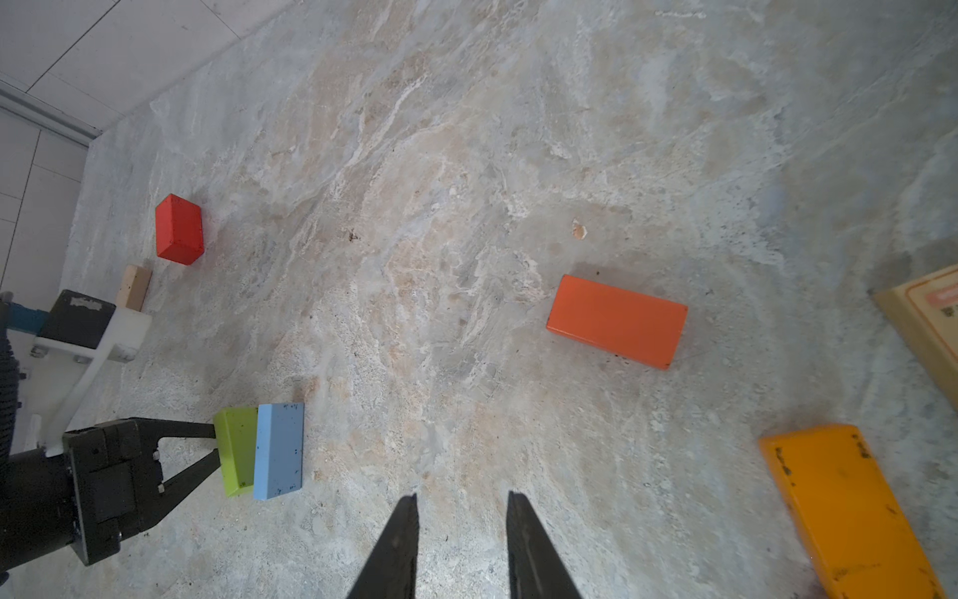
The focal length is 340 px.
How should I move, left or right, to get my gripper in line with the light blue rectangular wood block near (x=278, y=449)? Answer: The light blue rectangular wood block near (x=278, y=449)? left.
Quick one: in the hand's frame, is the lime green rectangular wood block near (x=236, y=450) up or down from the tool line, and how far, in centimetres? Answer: Move 10.4 cm down.
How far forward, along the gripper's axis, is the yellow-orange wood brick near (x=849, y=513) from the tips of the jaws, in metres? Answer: 0.019 m forward.
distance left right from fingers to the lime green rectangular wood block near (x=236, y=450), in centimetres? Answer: That's 16.5 cm to the left.
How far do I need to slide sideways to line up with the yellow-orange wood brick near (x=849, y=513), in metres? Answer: 0.146 m to the right, more or less.
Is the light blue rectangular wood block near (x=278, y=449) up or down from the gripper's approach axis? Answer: Move the gripper down.
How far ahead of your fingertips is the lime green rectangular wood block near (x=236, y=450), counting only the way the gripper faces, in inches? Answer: About 4.9 in along the axis.
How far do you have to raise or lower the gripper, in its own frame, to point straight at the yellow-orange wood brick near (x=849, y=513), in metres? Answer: It's 0.027 m down in the gripper's frame.
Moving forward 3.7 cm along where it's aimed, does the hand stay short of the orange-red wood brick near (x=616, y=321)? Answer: Yes
